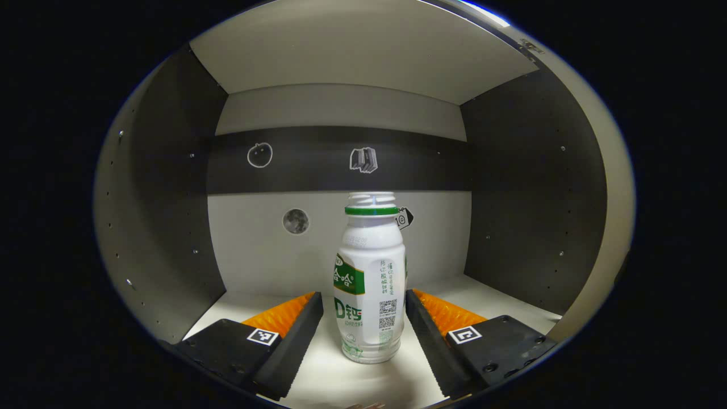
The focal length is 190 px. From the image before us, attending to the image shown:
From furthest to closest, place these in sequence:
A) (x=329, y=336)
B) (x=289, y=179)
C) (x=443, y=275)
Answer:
1. (x=443, y=275)
2. (x=289, y=179)
3. (x=329, y=336)

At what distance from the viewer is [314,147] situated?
0.573 feet

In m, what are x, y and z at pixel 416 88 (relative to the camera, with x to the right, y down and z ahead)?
(0.070, -0.176, 0.183)

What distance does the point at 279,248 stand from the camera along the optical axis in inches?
6.90

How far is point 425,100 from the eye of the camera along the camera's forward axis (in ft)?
0.637

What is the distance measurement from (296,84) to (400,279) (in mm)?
247

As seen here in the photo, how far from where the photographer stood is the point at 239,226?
0.540ft

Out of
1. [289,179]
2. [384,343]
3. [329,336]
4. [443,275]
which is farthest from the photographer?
[443,275]

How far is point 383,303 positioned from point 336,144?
0.551 feet

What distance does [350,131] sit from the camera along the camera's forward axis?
0.590 ft

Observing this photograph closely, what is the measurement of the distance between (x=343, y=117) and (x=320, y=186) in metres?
0.091

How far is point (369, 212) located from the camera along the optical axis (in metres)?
0.076

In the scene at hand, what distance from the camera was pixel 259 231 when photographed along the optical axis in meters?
0.170

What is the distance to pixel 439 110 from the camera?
19.9cm

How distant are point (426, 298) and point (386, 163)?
0.500 feet

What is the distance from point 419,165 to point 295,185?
0.455ft

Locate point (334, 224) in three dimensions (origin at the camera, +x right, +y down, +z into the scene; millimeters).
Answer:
(-29, 21, 185)

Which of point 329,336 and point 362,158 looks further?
point 362,158

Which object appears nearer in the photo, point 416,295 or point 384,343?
point 384,343

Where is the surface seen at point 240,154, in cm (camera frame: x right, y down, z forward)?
(-13.4, -6.5, 15.9)

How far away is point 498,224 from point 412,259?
0.383 feet

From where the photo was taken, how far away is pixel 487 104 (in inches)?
6.07

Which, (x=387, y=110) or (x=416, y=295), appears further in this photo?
(x=387, y=110)
